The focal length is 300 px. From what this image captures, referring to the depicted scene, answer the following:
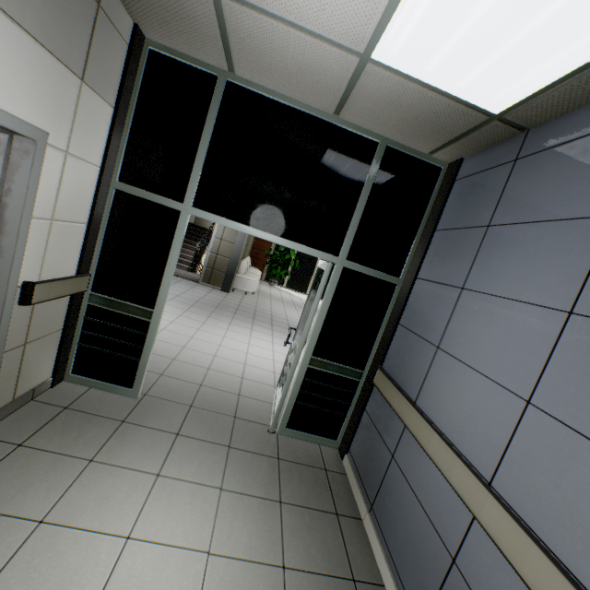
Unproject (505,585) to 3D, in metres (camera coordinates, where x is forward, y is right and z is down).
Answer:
(1.34, 0.96, 1.32)

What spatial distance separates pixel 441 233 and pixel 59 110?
10.1 ft

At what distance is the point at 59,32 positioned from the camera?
1774 millimetres

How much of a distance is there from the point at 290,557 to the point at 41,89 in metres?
3.38

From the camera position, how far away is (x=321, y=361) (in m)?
3.21

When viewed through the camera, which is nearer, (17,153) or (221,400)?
(17,153)

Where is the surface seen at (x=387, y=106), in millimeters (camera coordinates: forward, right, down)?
(2357, 740, -1507)

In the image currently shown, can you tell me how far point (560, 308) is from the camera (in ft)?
4.87

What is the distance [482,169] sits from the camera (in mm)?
2443

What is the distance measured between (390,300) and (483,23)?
2224 millimetres

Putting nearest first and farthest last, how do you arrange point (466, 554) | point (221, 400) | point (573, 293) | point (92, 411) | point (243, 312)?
point (573, 293)
point (466, 554)
point (92, 411)
point (221, 400)
point (243, 312)

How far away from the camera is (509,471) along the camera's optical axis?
1.48m

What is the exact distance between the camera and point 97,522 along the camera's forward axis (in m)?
1.83

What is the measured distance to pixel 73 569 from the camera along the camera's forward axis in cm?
157

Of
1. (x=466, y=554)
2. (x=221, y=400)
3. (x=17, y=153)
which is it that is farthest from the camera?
(x=221, y=400)

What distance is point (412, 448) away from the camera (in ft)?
7.29

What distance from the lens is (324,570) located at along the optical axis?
2.00 m

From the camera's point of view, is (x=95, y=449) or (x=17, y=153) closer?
(x=17, y=153)

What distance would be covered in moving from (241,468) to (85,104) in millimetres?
3156

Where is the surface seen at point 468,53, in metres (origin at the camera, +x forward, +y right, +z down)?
(1.63, 0.96, -1.33)

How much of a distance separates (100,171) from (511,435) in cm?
348

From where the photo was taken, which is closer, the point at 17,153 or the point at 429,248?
the point at 17,153

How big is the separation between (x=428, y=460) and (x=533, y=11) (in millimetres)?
2503
